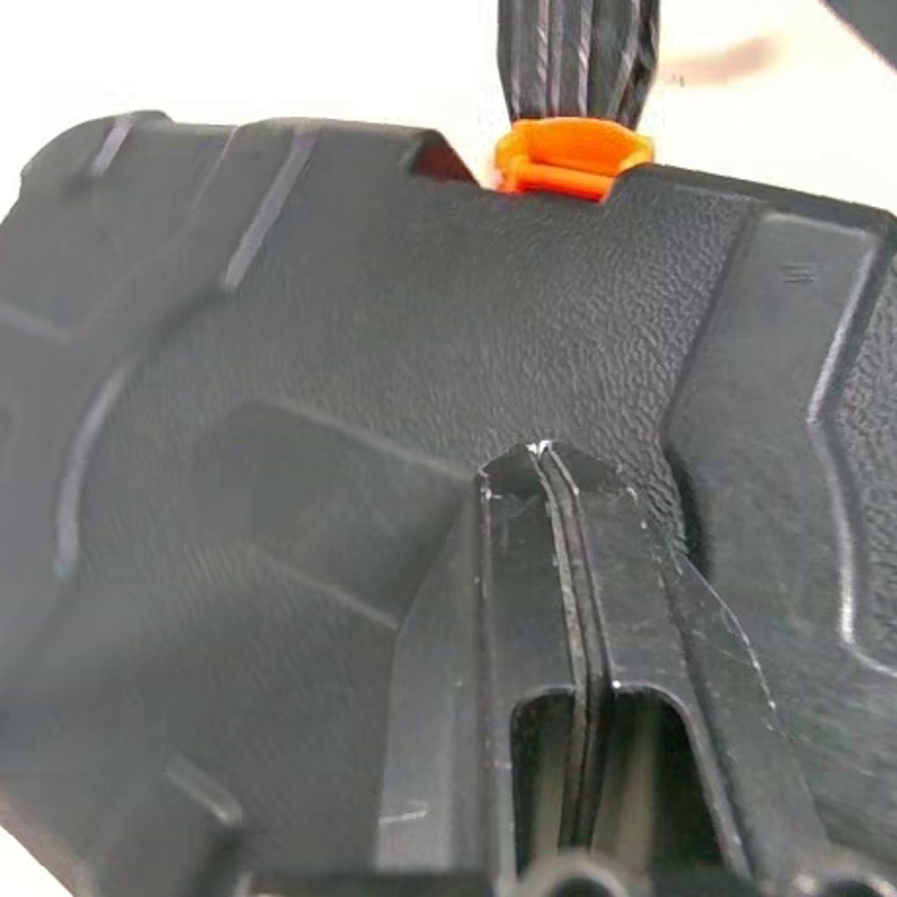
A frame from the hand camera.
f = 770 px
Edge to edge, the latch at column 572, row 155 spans 1.3 cm.
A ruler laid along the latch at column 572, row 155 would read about 2.6 cm.
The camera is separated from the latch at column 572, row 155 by 13.3 cm.
